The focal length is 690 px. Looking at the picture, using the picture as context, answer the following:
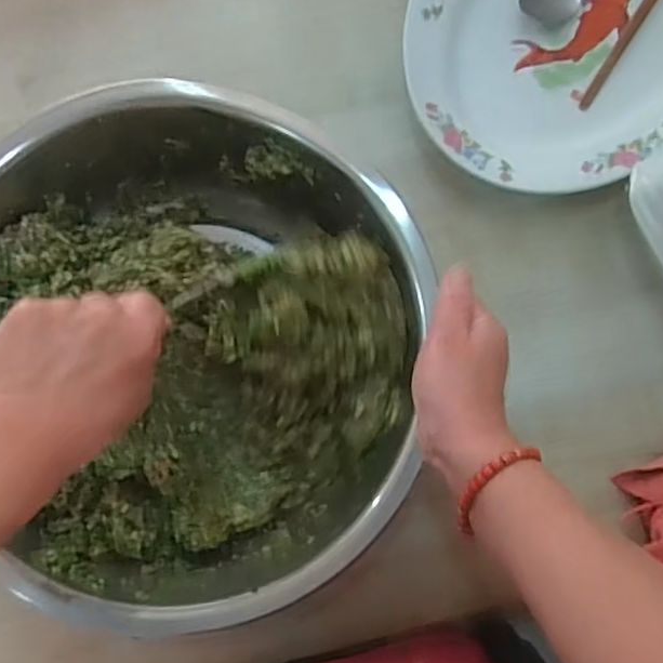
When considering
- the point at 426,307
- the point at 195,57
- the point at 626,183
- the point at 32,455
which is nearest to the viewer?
the point at 32,455

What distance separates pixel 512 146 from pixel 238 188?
212 mm

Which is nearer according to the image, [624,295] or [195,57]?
[624,295]

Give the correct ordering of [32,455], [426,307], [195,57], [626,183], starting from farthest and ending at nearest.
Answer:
[195,57], [626,183], [426,307], [32,455]

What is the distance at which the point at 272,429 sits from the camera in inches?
19.07

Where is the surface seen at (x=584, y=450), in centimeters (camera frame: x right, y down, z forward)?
(20.1, 9.5, 55.1)

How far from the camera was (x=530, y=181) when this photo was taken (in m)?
0.53

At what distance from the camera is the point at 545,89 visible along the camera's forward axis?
559 millimetres

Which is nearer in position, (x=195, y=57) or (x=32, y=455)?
(x=32, y=455)

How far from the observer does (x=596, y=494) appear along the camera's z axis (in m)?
0.55

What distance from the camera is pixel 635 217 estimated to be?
51.6 cm

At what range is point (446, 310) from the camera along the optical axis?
1.418 ft

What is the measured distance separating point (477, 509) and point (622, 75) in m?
0.38

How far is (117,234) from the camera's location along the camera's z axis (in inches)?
20.03

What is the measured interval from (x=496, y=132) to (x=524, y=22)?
0.10 metres

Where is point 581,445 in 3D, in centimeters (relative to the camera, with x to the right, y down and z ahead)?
(19.9, 9.1, 55.3)

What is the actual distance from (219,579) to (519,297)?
12.46 inches

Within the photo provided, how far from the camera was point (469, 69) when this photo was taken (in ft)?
1.83

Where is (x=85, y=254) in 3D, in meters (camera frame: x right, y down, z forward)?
(-0.177, -0.055, 0.500)

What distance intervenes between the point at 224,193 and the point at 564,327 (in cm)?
28.7

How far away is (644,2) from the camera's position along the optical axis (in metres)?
0.56

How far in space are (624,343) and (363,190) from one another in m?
0.24
